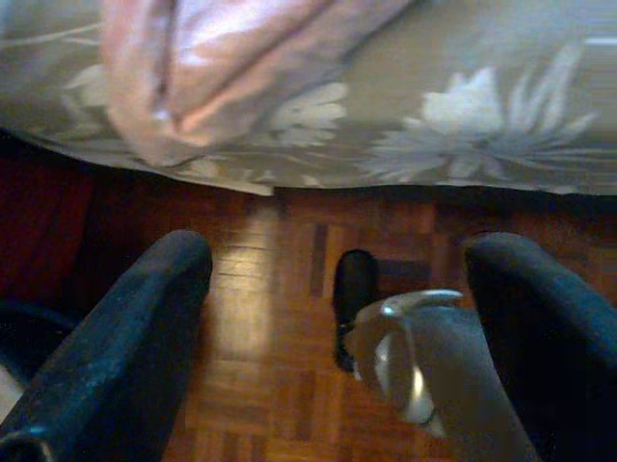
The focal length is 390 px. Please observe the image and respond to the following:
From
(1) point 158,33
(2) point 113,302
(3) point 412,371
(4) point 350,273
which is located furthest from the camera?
(4) point 350,273

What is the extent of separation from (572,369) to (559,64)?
9.59 inches

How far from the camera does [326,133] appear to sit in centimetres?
26.8

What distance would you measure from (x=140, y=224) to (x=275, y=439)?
0.44m

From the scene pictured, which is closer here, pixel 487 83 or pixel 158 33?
pixel 158 33

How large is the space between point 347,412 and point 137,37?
631 mm

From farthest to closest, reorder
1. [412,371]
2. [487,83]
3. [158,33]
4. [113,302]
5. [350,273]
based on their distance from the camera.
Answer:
[350,273]
[412,371]
[487,83]
[158,33]
[113,302]

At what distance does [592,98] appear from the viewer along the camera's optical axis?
0.812 ft

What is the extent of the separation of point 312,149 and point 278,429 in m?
0.56

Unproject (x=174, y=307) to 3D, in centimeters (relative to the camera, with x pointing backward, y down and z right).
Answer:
(-7.4, 1.4, -2.6)

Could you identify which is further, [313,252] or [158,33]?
[313,252]

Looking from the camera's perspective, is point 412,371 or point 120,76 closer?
point 120,76

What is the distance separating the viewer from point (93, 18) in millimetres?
243

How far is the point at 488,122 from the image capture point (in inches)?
10.22

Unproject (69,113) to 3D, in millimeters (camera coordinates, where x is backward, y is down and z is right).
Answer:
(-271, -82, -169)

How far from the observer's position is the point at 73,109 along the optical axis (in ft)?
0.88

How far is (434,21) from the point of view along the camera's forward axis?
0.761 ft

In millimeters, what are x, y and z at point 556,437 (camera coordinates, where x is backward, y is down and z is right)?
(-69, 36, 42)

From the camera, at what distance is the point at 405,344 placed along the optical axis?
0.989ft

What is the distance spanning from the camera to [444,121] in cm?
26.0

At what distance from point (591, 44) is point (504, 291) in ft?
0.77

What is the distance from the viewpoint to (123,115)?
21.8 cm

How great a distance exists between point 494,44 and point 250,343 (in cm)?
57.7
